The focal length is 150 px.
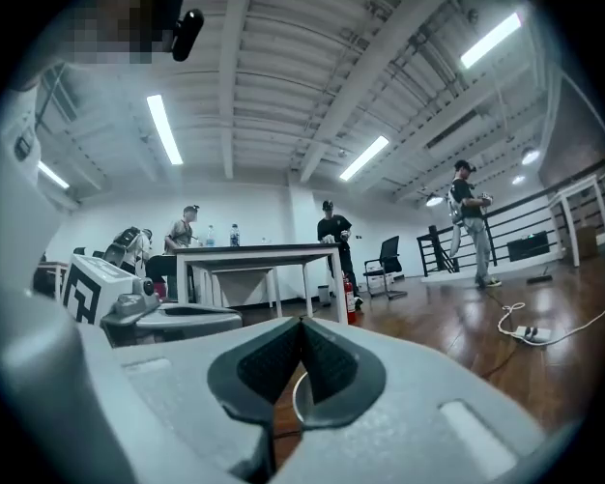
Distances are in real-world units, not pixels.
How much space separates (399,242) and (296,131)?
4.362 m

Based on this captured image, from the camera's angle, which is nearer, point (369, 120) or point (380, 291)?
point (369, 120)

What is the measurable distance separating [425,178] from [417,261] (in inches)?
112.40

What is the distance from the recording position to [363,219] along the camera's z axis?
12.926ft

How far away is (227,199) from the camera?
2710 mm

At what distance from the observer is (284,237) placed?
298.1 centimetres

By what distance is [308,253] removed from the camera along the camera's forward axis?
1.083m

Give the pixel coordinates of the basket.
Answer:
(296, 404)

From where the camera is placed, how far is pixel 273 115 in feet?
6.174

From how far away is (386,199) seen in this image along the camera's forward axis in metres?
4.538

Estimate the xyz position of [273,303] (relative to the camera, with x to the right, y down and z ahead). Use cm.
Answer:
(-56.5, 118.5, 262.4)

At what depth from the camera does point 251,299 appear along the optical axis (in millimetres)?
2486

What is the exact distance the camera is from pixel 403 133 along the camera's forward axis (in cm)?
225.5

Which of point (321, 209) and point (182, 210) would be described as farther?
point (321, 209)

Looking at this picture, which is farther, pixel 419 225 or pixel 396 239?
pixel 419 225

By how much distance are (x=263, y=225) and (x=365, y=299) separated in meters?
2.346

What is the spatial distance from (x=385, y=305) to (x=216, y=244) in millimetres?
2893

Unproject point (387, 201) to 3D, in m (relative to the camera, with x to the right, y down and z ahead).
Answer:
(2.923, -1.413, 4.528)
